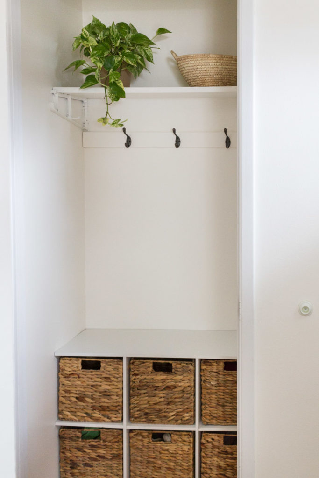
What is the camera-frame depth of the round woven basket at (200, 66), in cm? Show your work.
Edge pixels: (177, 68), (237, 72)
Actual span across the view: about 28.4 cm
Apparent span = sqrt((237 - 177)^2 + (72 - 68)^2) = 60 px
Focal length: about 460 px
Depth = focal length * actual span / apparent span = 460 * 28.4 / 60 = 217.7 cm
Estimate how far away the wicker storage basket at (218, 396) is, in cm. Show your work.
Edge pixels: (218, 359), (218, 425)
Actual span across the view: about 29.1 cm
Apparent span = 425 - 359 = 66 px
Depth = focal length * actual span / apparent span = 460 * 29.1 / 66 = 202.8 cm
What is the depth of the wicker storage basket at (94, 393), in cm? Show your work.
Edge pixels: (89, 358), (89, 421)
Actual span across the view: about 28.6 cm
Apparent span = 421 - 358 = 63 px
Depth = focal length * actual span / apparent span = 460 * 28.6 / 63 = 208.8 cm
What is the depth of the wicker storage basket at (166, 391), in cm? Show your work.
Edge pixels: (162, 360), (162, 424)
Actual span across the view: about 28.9 cm
Apparent span = 424 - 360 = 64 px
Depth = focal length * actual span / apparent span = 460 * 28.9 / 64 = 207.7 cm
